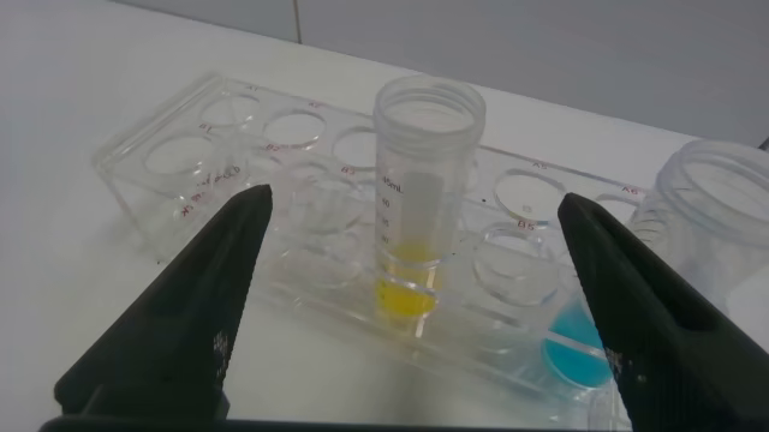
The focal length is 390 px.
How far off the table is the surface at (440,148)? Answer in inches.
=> 4.5 inches
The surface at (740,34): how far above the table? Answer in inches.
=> 3.0 inches
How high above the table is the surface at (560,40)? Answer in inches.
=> 2.0 inches
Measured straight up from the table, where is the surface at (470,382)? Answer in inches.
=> 0.0 inches
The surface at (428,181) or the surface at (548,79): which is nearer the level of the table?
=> the surface at (548,79)
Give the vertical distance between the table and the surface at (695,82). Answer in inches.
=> 1.7 inches
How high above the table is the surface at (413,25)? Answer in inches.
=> 1.6 inches
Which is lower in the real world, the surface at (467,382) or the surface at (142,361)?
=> the surface at (467,382)
